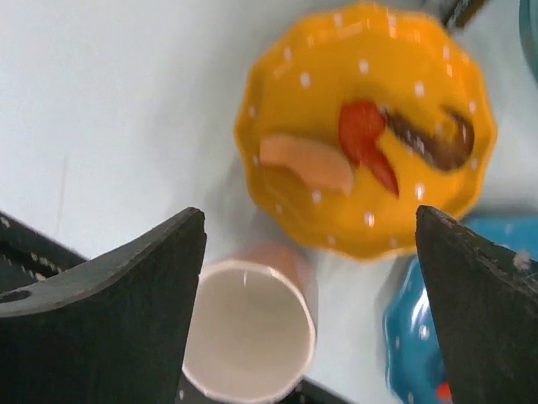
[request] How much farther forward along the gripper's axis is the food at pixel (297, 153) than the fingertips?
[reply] The axial distance from the jaws to the food at pixel (297, 153) is 13.9cm.
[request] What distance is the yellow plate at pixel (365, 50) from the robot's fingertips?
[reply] Right now, the yellow plate is 22.2cm from the gripper tips.
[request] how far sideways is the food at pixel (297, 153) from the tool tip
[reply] The side-to-side move that centers the gripper on the food at pixel (297, 153) is 1.1cm left.
